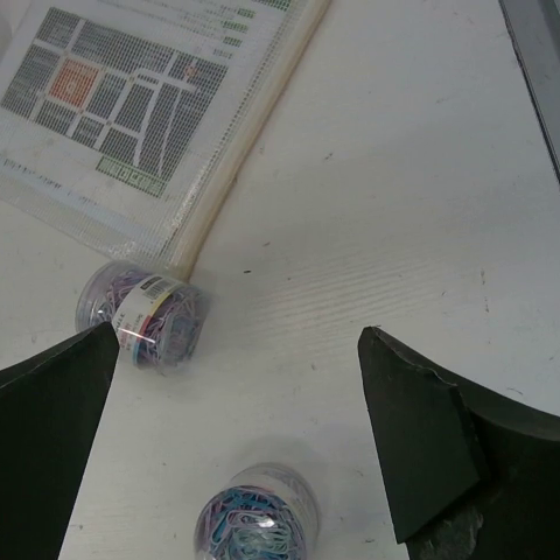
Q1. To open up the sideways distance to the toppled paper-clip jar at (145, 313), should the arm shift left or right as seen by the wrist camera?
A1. right

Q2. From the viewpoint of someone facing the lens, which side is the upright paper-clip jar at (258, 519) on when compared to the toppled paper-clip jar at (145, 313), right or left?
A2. left

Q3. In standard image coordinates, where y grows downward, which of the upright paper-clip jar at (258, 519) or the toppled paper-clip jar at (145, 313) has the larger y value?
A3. the upright paper-clip jar

